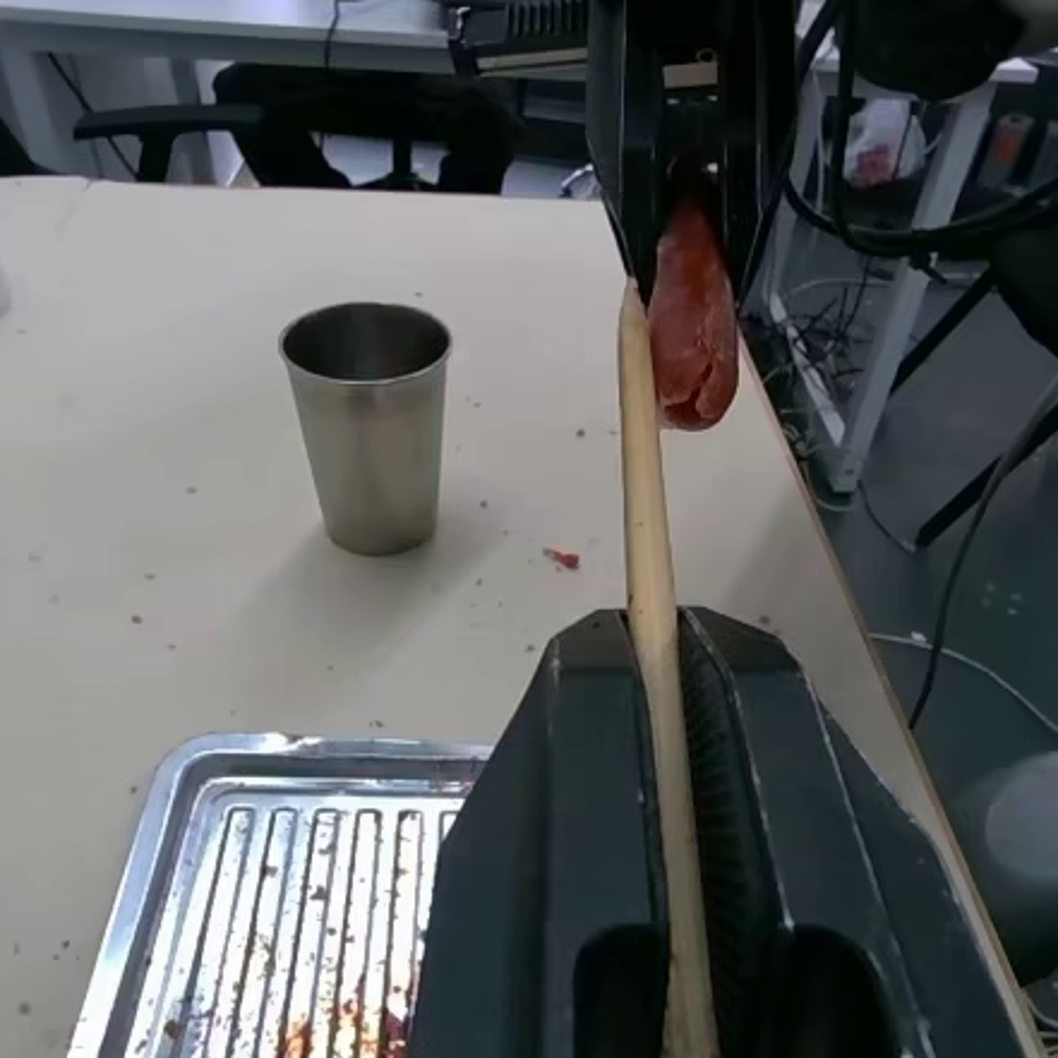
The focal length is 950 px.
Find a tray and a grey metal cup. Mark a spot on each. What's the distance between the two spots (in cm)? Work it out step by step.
Tray: at (226, 888), depth ≈ 25.6 cm
Grey metal cup: at (370, 418), depth ≈ 33.4 cm
Difference across the image ≈ 14.3 cm
Depth difference = 33.4 − 25.6 = 7.8 cm
Straight-line distance = √(difference across the image² + depth difference²) = √(14.3² + 7.8²) = 16.3 cm
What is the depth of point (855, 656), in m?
0.352
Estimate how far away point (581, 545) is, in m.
0.389
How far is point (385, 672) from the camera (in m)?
0.329
